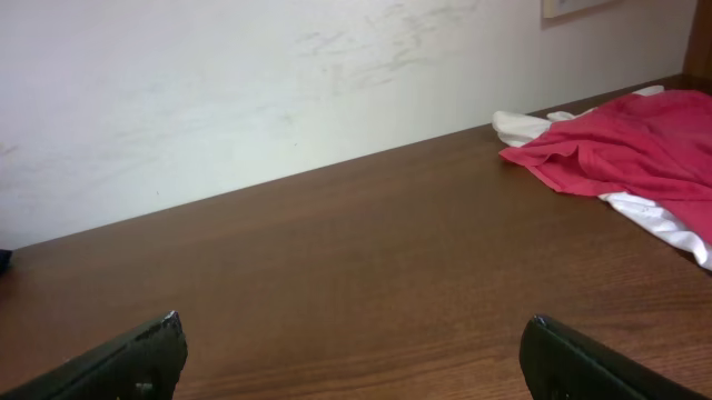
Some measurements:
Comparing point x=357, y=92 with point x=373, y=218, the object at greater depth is point x=357, y=92.
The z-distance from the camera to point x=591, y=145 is sixteen inches.
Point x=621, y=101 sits eighteen inches from the camera.
